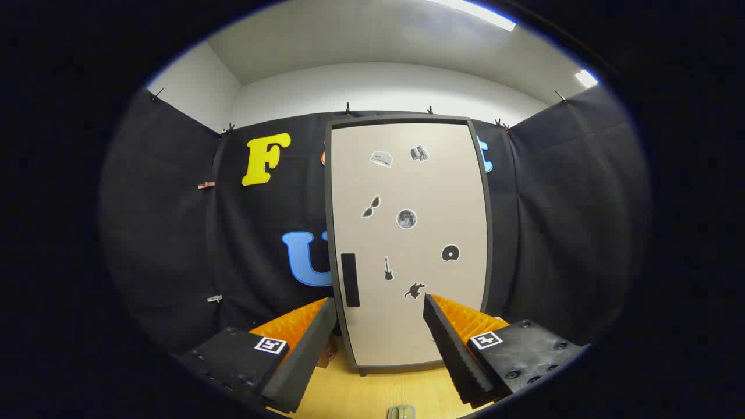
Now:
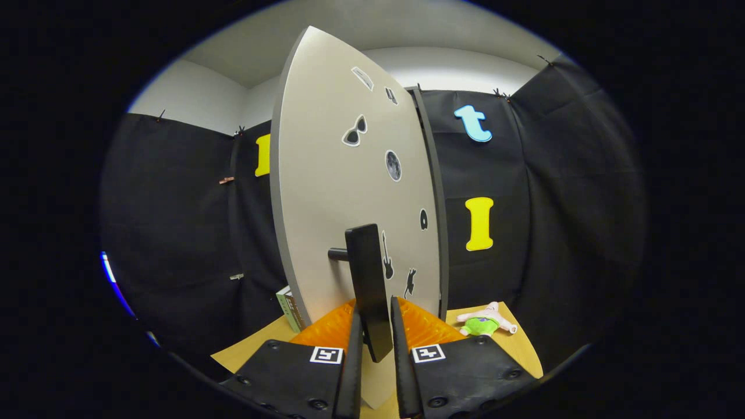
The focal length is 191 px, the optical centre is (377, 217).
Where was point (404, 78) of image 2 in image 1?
[406, 97]
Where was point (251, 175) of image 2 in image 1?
[236, 183]
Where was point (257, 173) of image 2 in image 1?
[245, 182]
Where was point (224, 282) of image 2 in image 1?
[202, 304]
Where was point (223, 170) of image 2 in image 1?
[204, 173]
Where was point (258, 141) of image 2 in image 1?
[250, 144]
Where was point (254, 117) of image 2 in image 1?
[247, 117]
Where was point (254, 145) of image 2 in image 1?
[244, 148]
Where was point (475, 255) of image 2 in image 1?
hidden
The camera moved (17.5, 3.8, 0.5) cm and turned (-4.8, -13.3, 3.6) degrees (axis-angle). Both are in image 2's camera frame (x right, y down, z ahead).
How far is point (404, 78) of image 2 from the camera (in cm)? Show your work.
Match in image 1: (406, 97)
Lens distortion: too large to triangulate
Estimated depth ≈ 83.4 cm
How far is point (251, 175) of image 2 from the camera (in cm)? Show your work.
Match in image 1: (236, 183)
Lens distortion: too large to triangulate
Estimated depth ≈ 89.4 cm
